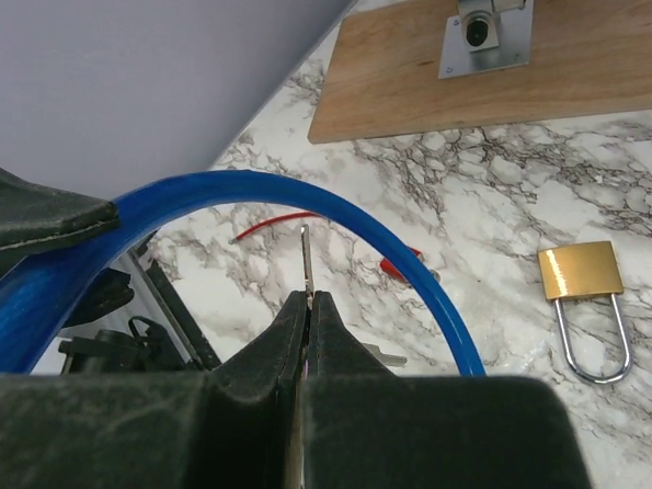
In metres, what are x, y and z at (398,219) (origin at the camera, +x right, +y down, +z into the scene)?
(0.080, -0.027, 0.475)

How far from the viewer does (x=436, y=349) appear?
1.304 ft

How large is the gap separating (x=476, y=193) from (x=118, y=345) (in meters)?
0.395

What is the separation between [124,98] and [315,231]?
33.2cm

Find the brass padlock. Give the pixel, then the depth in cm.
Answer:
(581, 271), 35.2 cm

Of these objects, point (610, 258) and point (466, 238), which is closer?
point (610, 258)

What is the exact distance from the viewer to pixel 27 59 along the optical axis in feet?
1.669

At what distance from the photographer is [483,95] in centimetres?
47.1

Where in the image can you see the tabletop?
(503, 189)

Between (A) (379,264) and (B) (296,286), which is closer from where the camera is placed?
(A) (379,264)

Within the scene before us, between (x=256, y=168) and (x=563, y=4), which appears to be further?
(x=256, y=168)

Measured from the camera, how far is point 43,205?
0.081 metres

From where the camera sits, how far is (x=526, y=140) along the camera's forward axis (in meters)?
0.439

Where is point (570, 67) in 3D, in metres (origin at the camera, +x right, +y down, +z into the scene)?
(0.251, -0.182, 0.435)

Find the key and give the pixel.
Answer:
[306,260]

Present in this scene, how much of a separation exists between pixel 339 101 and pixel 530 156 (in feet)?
0.862

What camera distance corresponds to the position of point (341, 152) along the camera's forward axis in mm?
556

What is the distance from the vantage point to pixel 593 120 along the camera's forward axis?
16.30 inches

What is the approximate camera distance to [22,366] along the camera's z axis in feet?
0.229

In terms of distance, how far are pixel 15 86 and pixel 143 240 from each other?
10.71 inches
